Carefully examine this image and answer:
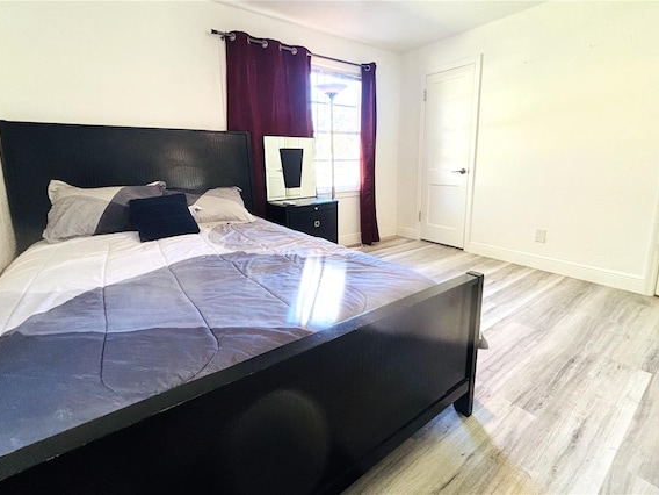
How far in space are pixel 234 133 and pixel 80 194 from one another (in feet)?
4.26

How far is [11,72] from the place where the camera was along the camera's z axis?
6.99ft

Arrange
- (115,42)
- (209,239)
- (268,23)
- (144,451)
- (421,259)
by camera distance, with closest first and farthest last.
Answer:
(144,451) < (209,239) < (115,42) < (268,23) < (421,259)

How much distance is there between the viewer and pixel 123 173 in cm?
247

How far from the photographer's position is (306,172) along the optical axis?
3.57 meters

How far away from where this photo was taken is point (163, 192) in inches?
94.9

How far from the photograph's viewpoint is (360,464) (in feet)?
3.48

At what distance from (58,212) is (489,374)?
2652 millimetres

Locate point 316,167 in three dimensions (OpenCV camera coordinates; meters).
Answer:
(-0.15, -0.90, 3.82)

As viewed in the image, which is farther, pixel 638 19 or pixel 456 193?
pixel 456 193

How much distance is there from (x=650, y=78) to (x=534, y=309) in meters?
1.91

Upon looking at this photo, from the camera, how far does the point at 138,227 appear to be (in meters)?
2.01

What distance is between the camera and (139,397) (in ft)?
2.36

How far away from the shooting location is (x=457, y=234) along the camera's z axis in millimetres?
4044

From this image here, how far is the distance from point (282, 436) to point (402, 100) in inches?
172

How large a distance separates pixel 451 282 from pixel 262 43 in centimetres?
283

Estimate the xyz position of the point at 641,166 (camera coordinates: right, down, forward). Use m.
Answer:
(2.40, -0.62, 2.62)

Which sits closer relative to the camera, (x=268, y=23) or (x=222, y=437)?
(x=222, y=437)

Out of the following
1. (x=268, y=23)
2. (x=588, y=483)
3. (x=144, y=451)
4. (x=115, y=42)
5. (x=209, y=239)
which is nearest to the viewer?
(x=144, y=451)

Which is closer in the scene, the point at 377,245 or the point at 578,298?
the point at 578,298

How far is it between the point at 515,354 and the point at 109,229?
8.34ft

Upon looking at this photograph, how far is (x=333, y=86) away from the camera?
3206 mm

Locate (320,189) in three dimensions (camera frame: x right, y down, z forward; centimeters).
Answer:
(-10, -66, 391)
